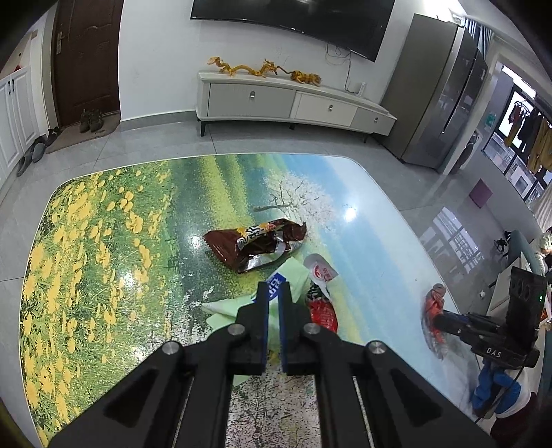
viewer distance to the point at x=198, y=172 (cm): 28.3
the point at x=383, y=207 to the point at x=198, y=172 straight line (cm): 30.2
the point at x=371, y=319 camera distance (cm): 19.5
